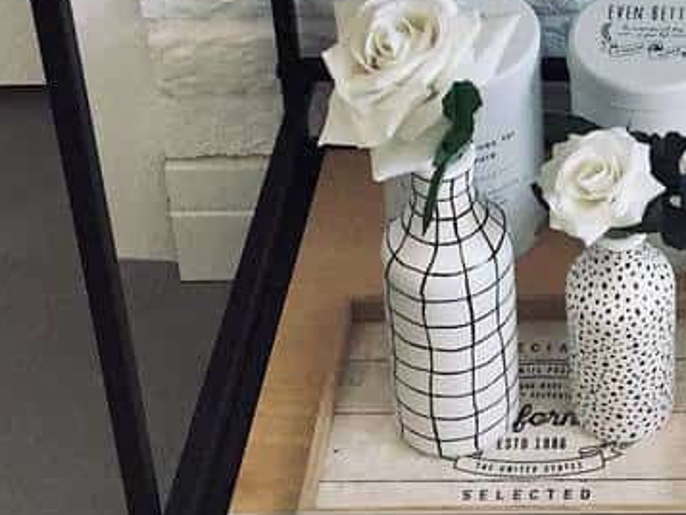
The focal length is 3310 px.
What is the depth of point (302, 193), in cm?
191.6
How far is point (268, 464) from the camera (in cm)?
173.4
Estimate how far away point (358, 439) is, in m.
1.729
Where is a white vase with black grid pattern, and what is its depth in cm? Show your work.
Location: (452, 318)
Endpoints: (448, 168), (456, 456)
Apparent span = √((456 - 448)² + (456 - 168)²) = 288 px
True span ≈ 14.6 cm
Distance = focal length × true span / apparent span = 3310 × 14.6 / 288 = 167.8 cm
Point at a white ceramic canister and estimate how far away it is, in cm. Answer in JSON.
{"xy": [663, 81], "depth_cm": 177.0}
